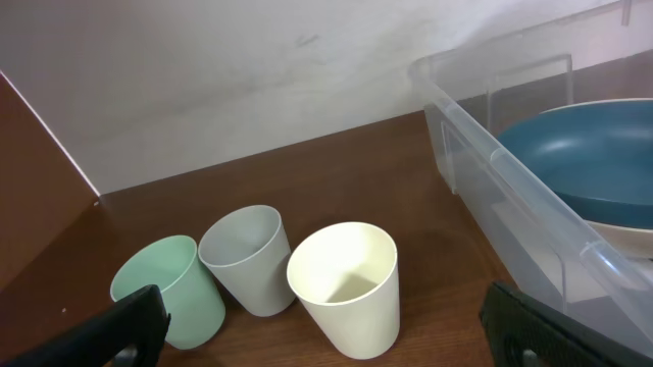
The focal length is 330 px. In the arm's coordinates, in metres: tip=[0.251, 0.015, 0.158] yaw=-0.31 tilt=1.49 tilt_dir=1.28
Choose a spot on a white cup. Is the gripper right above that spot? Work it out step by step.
White cup: pixel (243, 244)
Where the gripper would land: below the image
Error right in the image: about -0.117 m
Error up in the image: about 0.185 m
Image right, in the arm's axes = (cos(yaw), sin(yaw)) = (cos(-0.31), sin(-0.31)) = (0.952, -0.305)
Image up, in the arm's axes = (-sin(yaw), cos(yaw)) = (0.305, 0.952)
Move = error right * image right + error up * image up = -0.117 * (0.952, -0.305) + 0.185 * (0.305, 0.952) = (-0.055, 0.212) m
New position = tip + move = (0.251, 0.015) + (-0.055, 0.212) = (0.196, 0.227) m
Length of the move = sqrt((-0.055)^2 + 0.212^2) = 0.219 m
Lined up (within 0.02 m)? 0.219 >= 0.02, so no
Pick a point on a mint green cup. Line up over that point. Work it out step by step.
Mint green cup: pixel (164, 265)
Where the gripper would land: below the image
Error right in the image: about -0.194 m
Error up in the image: about 0.169 m
Image right, in the arm's axes = (cos(yaw), sin(yaw)) = (cos(-0.31), sin(-0.31)) = (0.952, -0.305)
Image up, in the arm's axes = (-sin(yaw), cos(yaw)) = (0.305, 0.952)
Move = error right * image right + error up * image up = -0.194 * (0.952, -0.305) + 0.169 * (0.305, 0.952) = (-0.133, 0.220) m
New position = tip + move = (0.251, 0.015) + (-0.133, 0.220) = (0.118, 0.235) m
Length of the move = sqrt((-0.133)^2 + 0.220^2) = 0.257 m
Lined up to begin with (within 0.02 m)? 0.257 >= 0.02, so no
